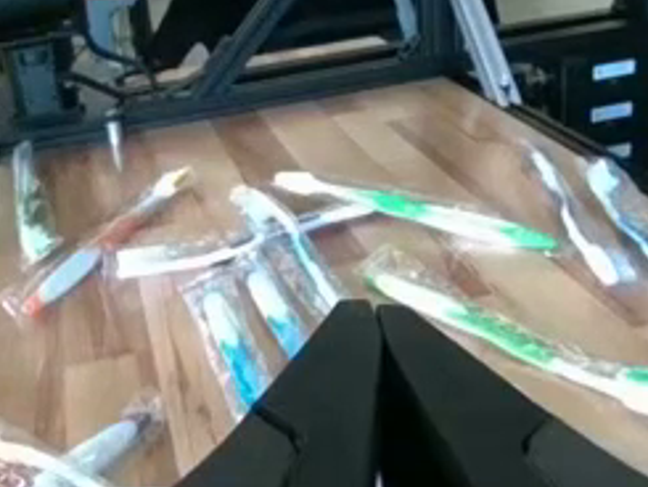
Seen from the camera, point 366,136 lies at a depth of 68 cm.
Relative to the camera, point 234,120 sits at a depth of 75 cm.
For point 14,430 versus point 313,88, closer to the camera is point 14,430.
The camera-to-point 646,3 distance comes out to 84 cm.
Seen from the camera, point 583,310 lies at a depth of 43 cm.
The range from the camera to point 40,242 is 56 cm.
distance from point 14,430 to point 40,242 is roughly 20 cm
